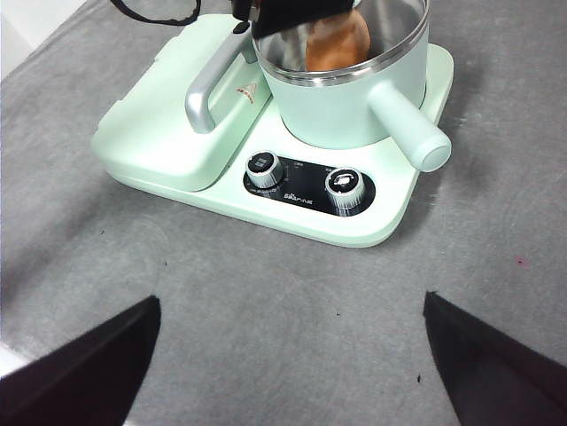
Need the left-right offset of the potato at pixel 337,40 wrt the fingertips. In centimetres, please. 4.1 cm to the right
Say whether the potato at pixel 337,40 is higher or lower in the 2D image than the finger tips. higher
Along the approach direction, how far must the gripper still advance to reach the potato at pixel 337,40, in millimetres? roughly 286 mm
